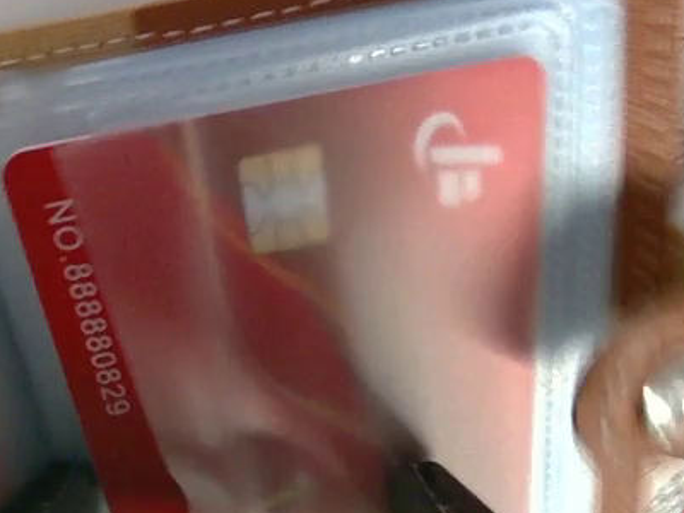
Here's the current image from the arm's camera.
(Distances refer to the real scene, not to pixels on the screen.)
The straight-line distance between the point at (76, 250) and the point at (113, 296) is 0.7 centimeters.
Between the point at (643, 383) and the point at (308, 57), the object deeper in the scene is the point at (643, 383).
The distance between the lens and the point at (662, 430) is 11.1 centimeters.
